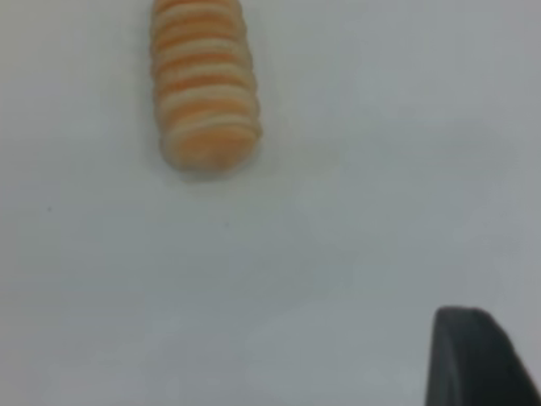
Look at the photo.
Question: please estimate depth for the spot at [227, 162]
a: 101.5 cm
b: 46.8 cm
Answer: b: 46.8 cm

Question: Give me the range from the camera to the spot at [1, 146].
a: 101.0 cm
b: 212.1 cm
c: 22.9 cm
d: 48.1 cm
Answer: d: 48.1 cm

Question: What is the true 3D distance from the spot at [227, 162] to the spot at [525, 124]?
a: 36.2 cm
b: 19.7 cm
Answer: b: 19.7 cm

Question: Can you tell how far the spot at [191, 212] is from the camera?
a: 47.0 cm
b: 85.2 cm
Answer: a: 47.0 cm

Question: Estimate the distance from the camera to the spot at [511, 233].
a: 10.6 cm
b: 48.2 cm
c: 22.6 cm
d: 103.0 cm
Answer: b: 48.2 cm

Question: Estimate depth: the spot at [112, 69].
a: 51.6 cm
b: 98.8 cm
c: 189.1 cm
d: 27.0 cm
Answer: a: 51.6 cm

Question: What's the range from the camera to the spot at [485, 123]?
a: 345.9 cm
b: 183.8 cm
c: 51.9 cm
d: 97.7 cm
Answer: c: 51.9 cm

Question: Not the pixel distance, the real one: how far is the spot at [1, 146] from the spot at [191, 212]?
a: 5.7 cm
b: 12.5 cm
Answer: b: 12.5 cm

